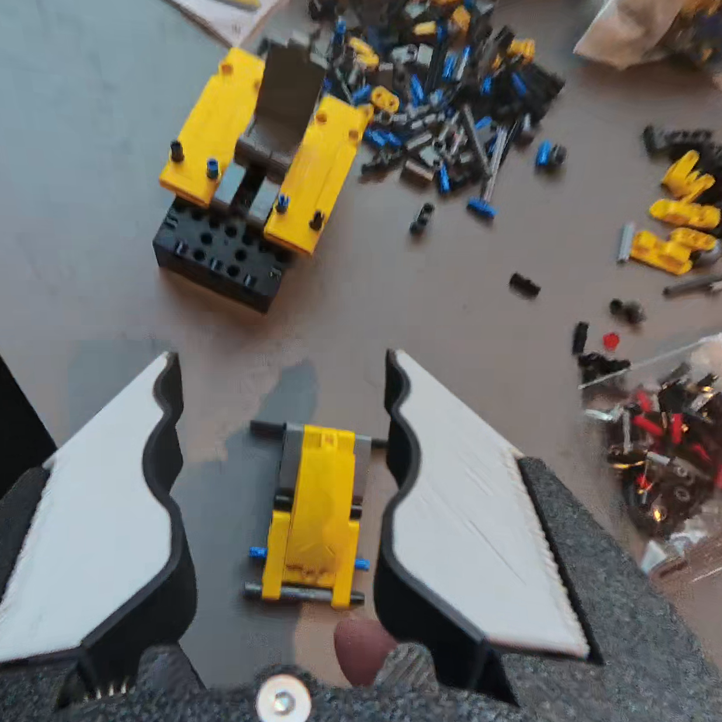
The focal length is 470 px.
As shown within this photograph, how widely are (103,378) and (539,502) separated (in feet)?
0.61

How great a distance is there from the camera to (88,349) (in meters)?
0.20

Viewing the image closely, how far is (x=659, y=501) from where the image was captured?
0.26 metres

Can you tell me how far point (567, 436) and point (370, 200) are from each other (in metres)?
0.16

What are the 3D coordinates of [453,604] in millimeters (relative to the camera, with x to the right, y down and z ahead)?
(12, 35, 66)

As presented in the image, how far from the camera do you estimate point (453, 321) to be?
0.849 ft

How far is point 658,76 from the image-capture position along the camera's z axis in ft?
1.11

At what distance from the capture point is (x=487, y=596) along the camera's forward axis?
6.9cm

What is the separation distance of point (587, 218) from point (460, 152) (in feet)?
0.27

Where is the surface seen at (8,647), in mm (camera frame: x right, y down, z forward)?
(-45, 37, 51)

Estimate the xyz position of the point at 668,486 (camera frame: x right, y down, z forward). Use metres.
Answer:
(0.154, 0.067, 0.266)

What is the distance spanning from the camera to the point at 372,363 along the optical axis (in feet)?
0.79

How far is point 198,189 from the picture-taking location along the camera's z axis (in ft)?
0.65

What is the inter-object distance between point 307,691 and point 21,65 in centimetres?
29.1

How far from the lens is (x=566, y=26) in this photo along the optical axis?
1.067ft

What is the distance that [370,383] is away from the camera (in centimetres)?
23.7
